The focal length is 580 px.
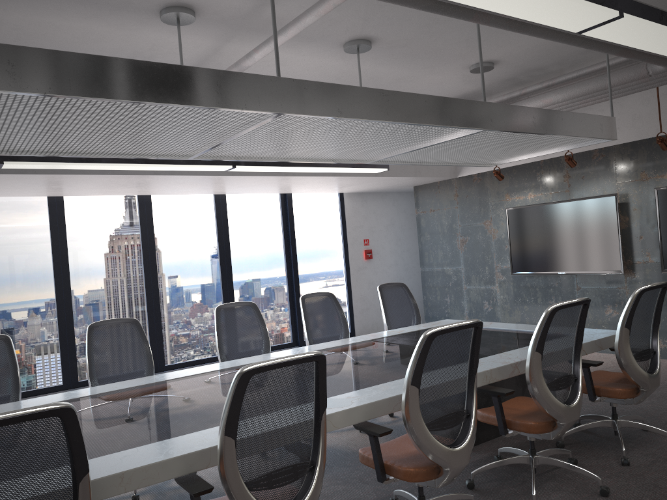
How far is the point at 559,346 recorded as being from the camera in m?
3.46

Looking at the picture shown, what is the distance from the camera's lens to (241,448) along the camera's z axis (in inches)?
89.6

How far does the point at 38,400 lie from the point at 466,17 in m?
3.52

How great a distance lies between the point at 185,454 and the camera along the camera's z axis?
2421 mm

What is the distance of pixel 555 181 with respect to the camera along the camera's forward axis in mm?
7612

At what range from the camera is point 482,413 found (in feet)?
11.8

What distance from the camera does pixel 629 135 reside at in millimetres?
6774

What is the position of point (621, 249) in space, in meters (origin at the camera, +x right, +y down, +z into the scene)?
(3.40, 0.00, 6.81)

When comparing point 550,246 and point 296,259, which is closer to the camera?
point 550,246

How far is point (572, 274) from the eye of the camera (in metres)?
7.35

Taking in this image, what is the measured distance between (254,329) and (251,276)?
398cm

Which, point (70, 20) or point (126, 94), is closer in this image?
point (126, 94)

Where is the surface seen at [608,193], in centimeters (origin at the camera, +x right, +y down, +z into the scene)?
(335, -69, 703)

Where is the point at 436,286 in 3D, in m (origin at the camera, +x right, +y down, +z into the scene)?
(1.70, 0.61, 9.53)

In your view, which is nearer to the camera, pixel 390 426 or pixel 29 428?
pixel 29 428

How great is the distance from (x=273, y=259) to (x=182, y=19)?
5458 mm

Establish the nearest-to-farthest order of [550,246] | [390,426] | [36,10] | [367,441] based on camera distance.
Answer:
[36,10]
[367,441]
[390,426]
[550,246]

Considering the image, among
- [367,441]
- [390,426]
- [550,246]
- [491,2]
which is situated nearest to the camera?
[491,2]

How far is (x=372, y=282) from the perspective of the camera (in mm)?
10327

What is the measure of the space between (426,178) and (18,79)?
6.94 m

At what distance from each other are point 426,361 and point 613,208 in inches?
200

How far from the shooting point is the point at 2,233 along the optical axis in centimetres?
716

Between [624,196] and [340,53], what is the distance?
12.9ft
